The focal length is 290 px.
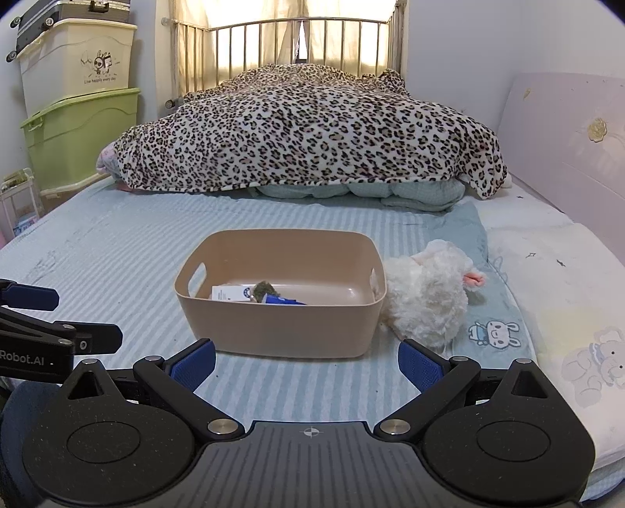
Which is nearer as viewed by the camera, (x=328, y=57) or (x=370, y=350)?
(x=370, y=350)

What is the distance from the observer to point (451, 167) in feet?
2.522

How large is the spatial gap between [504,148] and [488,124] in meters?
0.177

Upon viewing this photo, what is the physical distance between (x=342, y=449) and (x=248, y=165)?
3.073 ft

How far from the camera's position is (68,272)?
1.858 feet

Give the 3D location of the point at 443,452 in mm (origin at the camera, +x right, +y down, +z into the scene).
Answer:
(26, 36, 46)

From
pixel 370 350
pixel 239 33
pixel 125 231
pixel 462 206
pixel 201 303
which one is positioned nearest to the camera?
pixel 201 303

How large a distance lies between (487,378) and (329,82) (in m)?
1.723

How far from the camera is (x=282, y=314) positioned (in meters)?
0.356

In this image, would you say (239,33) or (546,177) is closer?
(546,177)

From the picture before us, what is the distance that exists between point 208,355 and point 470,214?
0.856 m

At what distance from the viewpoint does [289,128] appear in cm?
80.9

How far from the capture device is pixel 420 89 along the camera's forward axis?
1.183 m

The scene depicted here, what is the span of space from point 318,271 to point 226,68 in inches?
82.36

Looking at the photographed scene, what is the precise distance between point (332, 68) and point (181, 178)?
50.57 inches

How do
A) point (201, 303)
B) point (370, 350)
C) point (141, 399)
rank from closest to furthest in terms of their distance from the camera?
point (141, 399)
point (201, 303)
point (370, 350)

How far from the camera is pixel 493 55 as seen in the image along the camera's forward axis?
94.8 cm

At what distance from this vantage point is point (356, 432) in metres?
0.057

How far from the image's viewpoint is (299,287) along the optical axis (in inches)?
22.07

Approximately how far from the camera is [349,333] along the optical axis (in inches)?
14.95

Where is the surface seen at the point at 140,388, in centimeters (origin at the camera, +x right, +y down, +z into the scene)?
(-5.5, 3.6, 7.6)

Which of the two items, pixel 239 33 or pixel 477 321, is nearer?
pixel 477 321

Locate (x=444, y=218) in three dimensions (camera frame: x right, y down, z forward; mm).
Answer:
(406, -171, 822)
